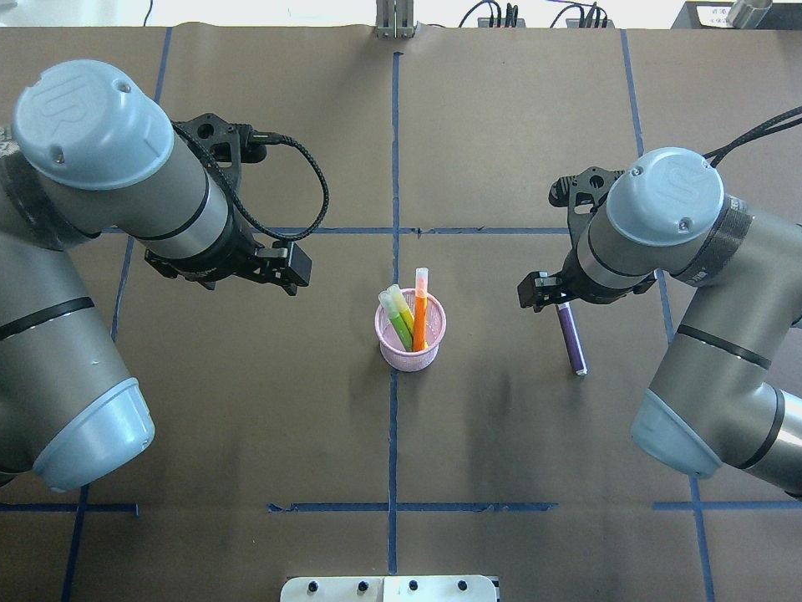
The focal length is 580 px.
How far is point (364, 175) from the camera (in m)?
0.931
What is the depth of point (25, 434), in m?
0.362
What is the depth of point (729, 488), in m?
0.766
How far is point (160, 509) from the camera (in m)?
0.754
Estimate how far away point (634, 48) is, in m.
1.024
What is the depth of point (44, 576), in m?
0.718
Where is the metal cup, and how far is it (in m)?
(744, 14), 1.072 m
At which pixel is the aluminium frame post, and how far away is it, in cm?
(394, 18), 99.2 cm
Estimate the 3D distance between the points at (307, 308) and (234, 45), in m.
0.511
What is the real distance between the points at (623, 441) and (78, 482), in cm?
65.6
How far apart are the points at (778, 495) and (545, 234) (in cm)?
46.7
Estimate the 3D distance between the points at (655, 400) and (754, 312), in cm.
10.2
